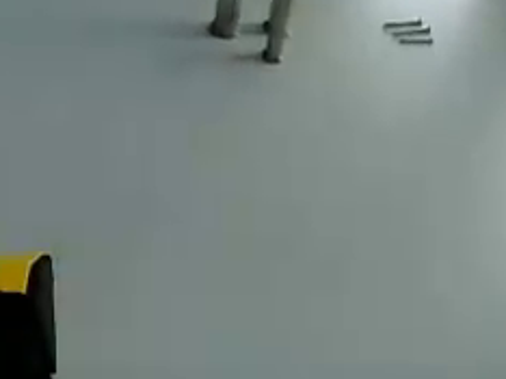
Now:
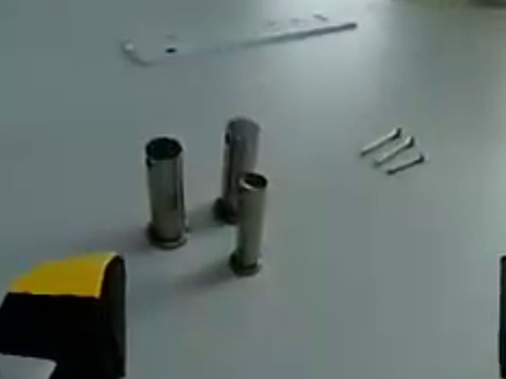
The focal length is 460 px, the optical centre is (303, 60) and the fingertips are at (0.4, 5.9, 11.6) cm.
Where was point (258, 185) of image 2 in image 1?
out of view
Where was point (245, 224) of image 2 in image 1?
[277, 18]
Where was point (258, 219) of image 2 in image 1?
[285, 15]
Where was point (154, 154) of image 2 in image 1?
out of view
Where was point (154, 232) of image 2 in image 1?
[214, 28]
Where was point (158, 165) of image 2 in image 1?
out of view
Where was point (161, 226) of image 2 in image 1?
[220, 26]
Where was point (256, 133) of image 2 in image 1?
out of view
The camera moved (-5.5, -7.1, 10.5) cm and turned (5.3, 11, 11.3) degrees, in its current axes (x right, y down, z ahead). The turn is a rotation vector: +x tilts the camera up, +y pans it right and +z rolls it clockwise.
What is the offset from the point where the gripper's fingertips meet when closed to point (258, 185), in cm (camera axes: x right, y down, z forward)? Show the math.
Same point in image 1: out of view, so can't triangulate
Depth ≈ 21.2 cm
Right of the camera = (x − centre x) × depth / focal length = (258 − 303) × 21.2 / 460 = -2.1 cm
Down from the camera = (y − centre y) × depth / focal length = (185 − 60) × 21.2 / 460 = 5.8 cm
From the fingertips = (right, down, depth) − fingertips = (-2.1, 5.8, 21.2) − (0.4, 5.9, 11.6) = (-2.5, -0.1, 9.6) cm
Would the fingertips close on that exact spot? no
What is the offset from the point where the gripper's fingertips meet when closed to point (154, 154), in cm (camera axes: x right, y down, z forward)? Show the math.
Same point in image 1: out of view, so can't triangulate
Depth ≈ 21.5 cm
Right of the camera ≈ -7.3 cm
Down from the camera ≈ 4.7 cm
From the fingertips = (right, down, depth) − fingertips = (-7.3, 4.7, 21.5) − (0.4, 5.9, 11.6) = (-7.7, -1.2, 9.9) cm
Would the fingertips close on that exact spot? no
